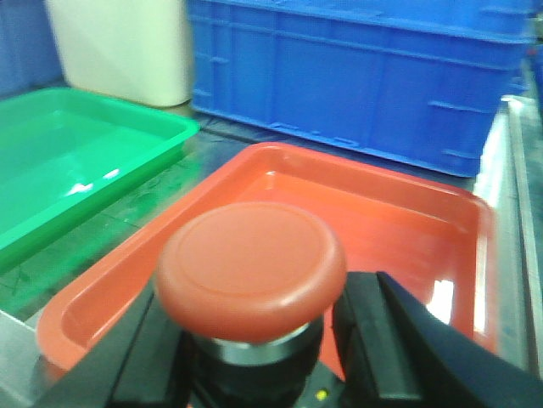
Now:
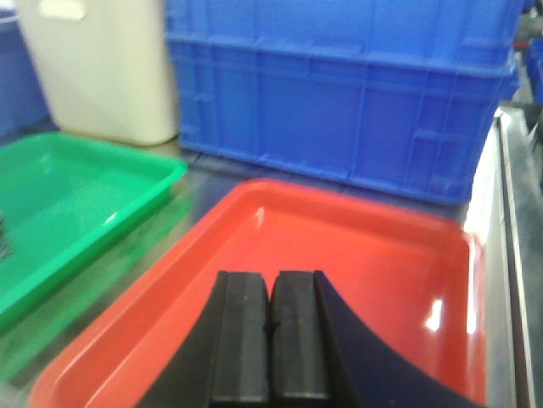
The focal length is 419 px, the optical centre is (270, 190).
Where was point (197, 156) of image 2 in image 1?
[208, 120]
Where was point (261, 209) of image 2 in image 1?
[271, 172]
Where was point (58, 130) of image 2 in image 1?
[71, 87]
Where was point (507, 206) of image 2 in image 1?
[516, 181]
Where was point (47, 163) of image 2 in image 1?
[59, 118]
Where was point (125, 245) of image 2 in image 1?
[137, 194]
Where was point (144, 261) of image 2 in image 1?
[155, 209]
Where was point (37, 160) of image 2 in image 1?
[49, 113]
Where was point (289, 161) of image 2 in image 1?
[301, 129]
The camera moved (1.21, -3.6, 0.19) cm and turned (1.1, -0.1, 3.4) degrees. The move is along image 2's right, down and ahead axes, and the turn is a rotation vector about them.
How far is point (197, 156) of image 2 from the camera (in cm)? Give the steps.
Same point in image 1: (208, 120)
Lens distortion: small
With the camera's turn undone = (208, 120) rotated by (-1.1, 0.1, -3.4) degrees = (205, 132)
Shift in y = 132 - 156 = -24 px
Pixels from centre = 132 - 190 = -58 px
Depth = (focal length * move down - pixels from centre * move ahead) / shift = (419 * (-3.6) - (-58) * 0.19) / (-24) = (-1508.4 - (-11.02)) / (-24) = -1497.38 / (-24) = 62.4 cm
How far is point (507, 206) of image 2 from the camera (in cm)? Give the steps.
Same point in image 1: (516, 181)
Lens distortion: small
With the camera's turn undone = (516, 181) rotated by (-1.1, 0.1, -3.4) degrees = (516, 174)
Shift in y = 174 - 206 = -32 px
Pixels from centre = 174 - 190 = -16 px
Depth = (focal length * move down - pixels from centre * move ahead) / shift = (419 * (-3.6) - (-16) * 0.19) / (-32) = (-1508.4 - (-3.04)) / (-32) = -1505.36 / (-32) = 47.0 cm
